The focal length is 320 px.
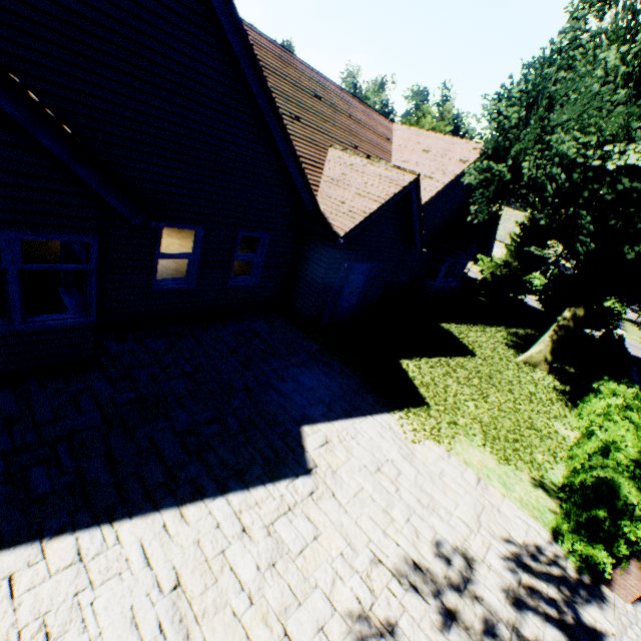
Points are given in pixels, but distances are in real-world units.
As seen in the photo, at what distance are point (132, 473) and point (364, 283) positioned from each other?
30.2 ft

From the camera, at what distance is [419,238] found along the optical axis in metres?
11.9

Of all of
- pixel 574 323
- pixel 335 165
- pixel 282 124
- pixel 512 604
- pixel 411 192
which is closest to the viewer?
pixel 512 604

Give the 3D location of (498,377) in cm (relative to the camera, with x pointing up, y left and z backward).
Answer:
(-209, -658, -1186)

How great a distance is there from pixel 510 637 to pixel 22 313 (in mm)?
8552

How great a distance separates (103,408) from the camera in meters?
5.45

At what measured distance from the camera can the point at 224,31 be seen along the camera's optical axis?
5570mm

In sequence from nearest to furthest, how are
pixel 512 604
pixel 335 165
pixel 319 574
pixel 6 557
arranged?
pixel 6 557 < pixel 319 574 < pixel 512 604 < pixel 335 165

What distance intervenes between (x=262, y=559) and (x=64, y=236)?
5444 mm

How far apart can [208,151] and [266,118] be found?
1429mm

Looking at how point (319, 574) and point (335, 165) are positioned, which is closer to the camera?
point (319, 574)

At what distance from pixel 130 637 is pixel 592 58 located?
15.8m

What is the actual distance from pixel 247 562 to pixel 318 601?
101cm

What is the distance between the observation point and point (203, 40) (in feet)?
18.8

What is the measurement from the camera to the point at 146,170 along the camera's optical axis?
6168mm

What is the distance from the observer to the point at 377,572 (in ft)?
15.0

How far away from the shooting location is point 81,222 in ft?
16.1

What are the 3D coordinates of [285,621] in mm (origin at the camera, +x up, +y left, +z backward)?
(-3536, 406, -3766)

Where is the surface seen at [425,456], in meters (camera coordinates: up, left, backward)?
(-2.96, -2.28, -6.99)

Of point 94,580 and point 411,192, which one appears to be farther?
point 411,192

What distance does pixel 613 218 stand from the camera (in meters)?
8.62

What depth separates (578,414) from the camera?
10930 millimetres

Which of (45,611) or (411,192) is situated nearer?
(45,611)
